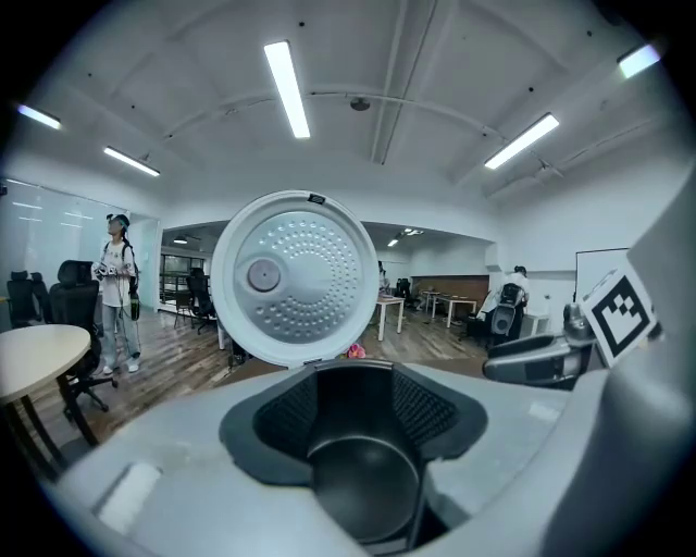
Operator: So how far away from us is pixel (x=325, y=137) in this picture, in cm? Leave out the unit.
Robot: 228.2
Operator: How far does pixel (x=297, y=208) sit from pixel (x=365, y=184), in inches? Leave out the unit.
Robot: 121.5
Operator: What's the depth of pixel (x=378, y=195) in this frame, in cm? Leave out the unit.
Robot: 278.2
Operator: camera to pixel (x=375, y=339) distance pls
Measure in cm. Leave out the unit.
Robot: 286.2
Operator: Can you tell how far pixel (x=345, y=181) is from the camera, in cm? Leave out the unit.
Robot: 274.1
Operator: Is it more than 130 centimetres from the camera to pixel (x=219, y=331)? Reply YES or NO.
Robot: YES
